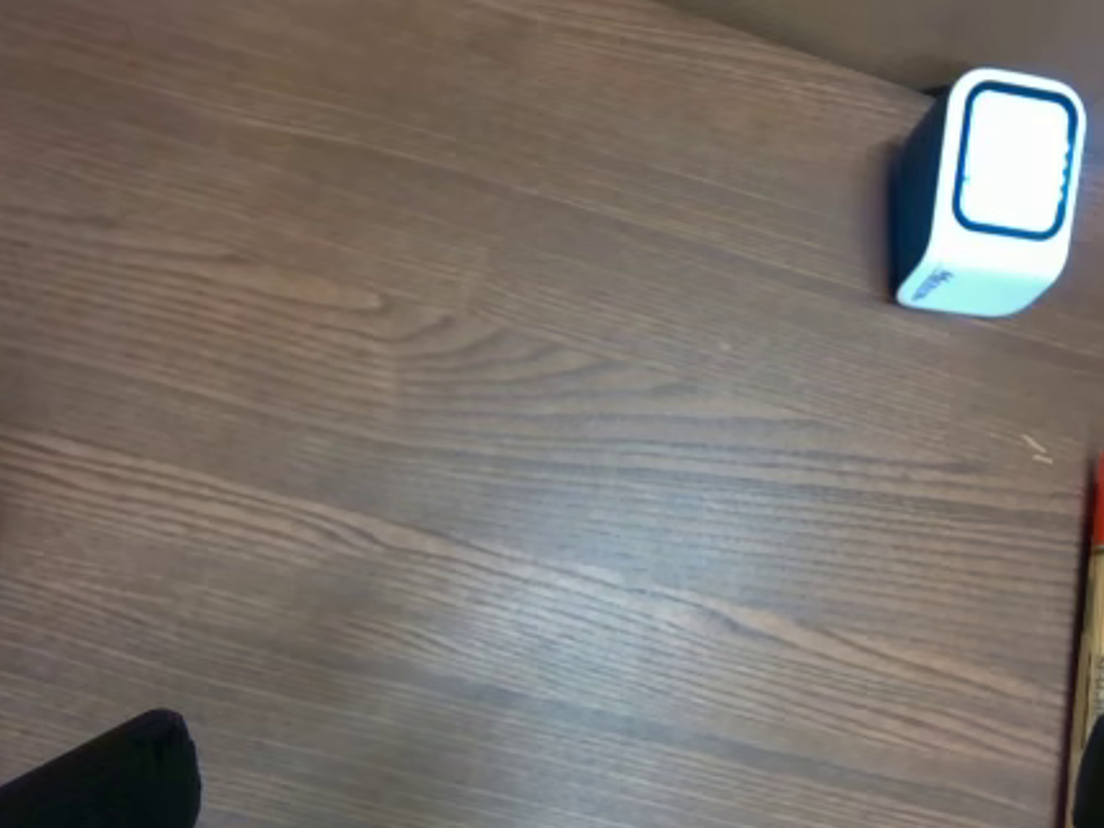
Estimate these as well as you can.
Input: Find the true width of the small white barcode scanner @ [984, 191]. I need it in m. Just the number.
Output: 0.104
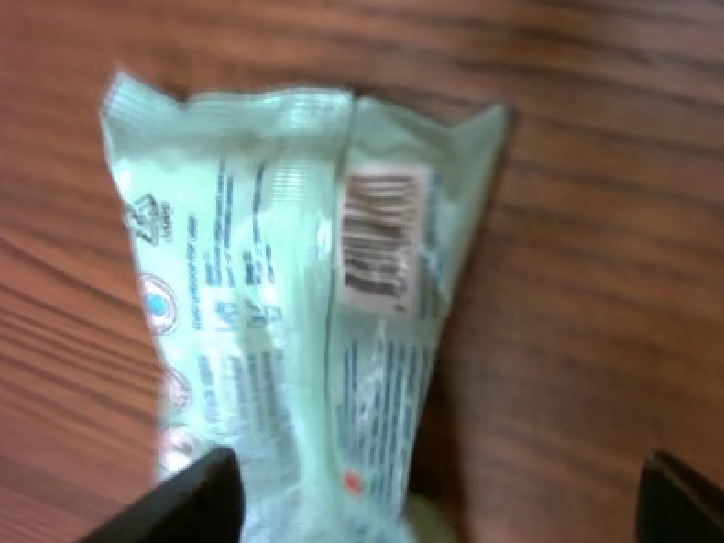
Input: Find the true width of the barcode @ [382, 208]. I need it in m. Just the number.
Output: 0.017
